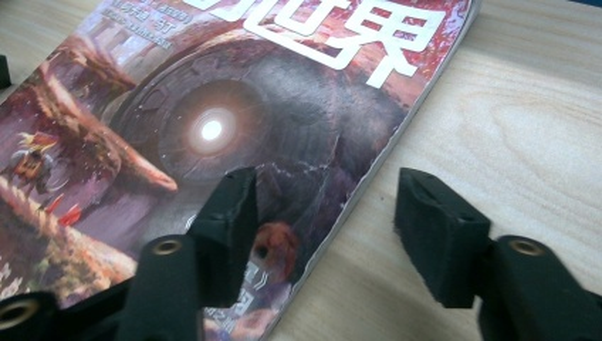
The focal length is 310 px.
**Work out how far the point at (460, 199) is from the camera's viewpoint.
(A) 18 millimetres
(B) 36 millimetres
(C) 73 millimetres
(D) 149 millimetres**
(C) 73 millimetres

**Work out how far the point at (267, 77) is from the camera's viewpoint.
(A) 142 millimetres
(B) 57 millimetres
(C) 90 millimetres
(D) 224 millimetres**
(A) 142 millimetres

**Work out how far the point at (587, 155) is from the camera's viewpoint.
(A) 106 millimetres
(B) 165 millimetres**
(A) 106 millimetres

**Work out how far the point at (430, 255) is from the camera's viewpoint.
(A) 148 millimetres
(B) 74 millimetres
(C) 37 millimetres
(D) 293 millimetres**
(B) 74 millimetres

**Work out how far the point at (361, 154) is from the camera's viewpoint.
(A) 34 millimetres
(B) 18 millimetres
(C) 119 millimetres
(D) 63 millimetres**
(C) 119 millimetres

**Work out how far the point at (182, 23) is from the camera's viewpoint.
(A) 166 millimetres
(B) 268 millimetres**
(A) 166 millimetres

